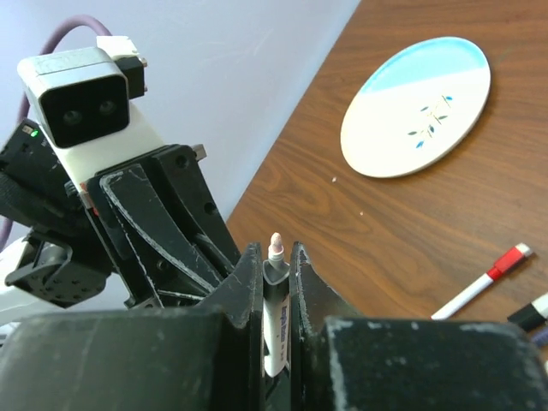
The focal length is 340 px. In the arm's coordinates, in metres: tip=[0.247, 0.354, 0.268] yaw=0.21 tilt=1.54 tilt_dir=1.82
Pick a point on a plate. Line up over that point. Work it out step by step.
Plate: at (419, 104)
Spot straight below the gripper: (491, 352)
Gap right in the image ≈ 0.026 m (measured in the arm's xy plane; from this camera angle, the point appears left of the landing spot)
Gap up in the image ≈ 0.300 m
Image right, in the arm's axes = (cos(yaw), sin(yaw)) = (cos(0.21), sin(0.21)) = (0.978, 0.208)
Image up, in the arm's axes = (-sin(yaw), cos(yaw)) = (-0.208, 0.978)
Move = gap right × image right + gap up × image up = 0.026 × (0.978, 0.208) + 0.300 × (-0.208, 0.978) = (-0.037, 0.299) m
New position = tip + move = (0.247, 0.354) + (-0.037, 0.299) = (0.210, 0.653) m
Length of the move = √((-0.037)² + 0.299²) = 0.301 m
Lined up before moving (within 0.02 m)? 0.301 ≥ 0.02, so no
